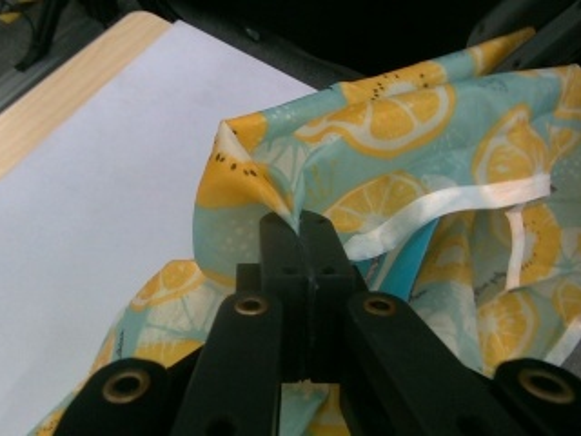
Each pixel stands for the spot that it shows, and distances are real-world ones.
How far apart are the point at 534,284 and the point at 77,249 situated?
0.332 meters

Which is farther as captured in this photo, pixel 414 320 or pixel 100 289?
pixel 100 289

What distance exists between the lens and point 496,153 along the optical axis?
0.524 ft

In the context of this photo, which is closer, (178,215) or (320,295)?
(320,295)

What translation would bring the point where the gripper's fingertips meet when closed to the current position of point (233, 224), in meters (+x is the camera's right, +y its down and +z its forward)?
(-0.017, -0.006, 0.008)

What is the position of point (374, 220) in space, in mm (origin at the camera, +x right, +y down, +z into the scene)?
(28, 1, 136)

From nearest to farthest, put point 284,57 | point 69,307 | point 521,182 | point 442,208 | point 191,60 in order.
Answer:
point 442,208 → point 521,182 → point 69,307 → point 191,60 → point 284,57

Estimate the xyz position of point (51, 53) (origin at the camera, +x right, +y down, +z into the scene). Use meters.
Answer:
(-0.767, -0.530, 1.194)

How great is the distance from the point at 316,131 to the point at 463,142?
0.061 meters

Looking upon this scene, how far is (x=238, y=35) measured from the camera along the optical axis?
1.478m

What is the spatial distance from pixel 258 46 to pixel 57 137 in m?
1.238

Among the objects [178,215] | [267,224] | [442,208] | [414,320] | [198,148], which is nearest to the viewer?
[414,320]

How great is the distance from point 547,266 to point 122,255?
1.005 feet

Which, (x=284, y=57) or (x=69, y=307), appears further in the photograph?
(x=284, y=57)

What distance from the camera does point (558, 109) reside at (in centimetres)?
17.8

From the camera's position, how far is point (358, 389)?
0.072 meters

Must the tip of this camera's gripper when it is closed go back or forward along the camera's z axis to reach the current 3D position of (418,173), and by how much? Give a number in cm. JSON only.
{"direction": "forward", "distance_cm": 3.2}

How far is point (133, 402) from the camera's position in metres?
0.052

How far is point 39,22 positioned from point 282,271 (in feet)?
4.711

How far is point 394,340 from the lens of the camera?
0.064 m

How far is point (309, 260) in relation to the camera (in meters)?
0.086

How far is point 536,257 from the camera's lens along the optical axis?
199 millimetres

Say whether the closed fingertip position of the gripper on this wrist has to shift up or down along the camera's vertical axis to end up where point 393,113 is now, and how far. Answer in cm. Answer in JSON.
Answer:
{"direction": "up", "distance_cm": 4.4}

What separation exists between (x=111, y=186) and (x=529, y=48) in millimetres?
335

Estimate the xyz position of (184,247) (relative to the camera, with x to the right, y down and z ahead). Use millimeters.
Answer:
(-99, 28, 358)

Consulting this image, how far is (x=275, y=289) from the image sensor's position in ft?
0.265

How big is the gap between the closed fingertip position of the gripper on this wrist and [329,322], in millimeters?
37
